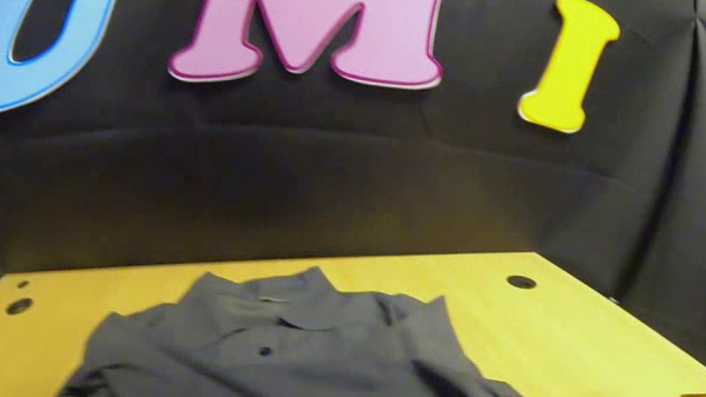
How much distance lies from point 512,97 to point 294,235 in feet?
1.37

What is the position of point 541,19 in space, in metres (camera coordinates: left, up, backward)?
(-0.275, 0.353, -0.496)

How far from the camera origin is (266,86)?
471 millimetres

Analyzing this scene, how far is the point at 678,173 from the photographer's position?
55.6 cm

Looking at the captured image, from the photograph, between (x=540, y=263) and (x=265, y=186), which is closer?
(x=265, y=186)

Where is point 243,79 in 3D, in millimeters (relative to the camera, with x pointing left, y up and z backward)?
(144, 182, -460)

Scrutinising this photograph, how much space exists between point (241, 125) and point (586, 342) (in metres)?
0.58

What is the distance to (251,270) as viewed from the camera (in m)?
0.56

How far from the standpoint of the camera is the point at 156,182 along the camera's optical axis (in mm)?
495

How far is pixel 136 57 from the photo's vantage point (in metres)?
0.41

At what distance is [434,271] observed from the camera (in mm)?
581

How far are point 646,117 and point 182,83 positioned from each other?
2.675 ft

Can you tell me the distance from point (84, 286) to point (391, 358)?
1.630 ft

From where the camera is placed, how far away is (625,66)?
1.798 feet

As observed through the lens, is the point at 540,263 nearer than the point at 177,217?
No

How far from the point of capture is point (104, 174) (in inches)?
18.38
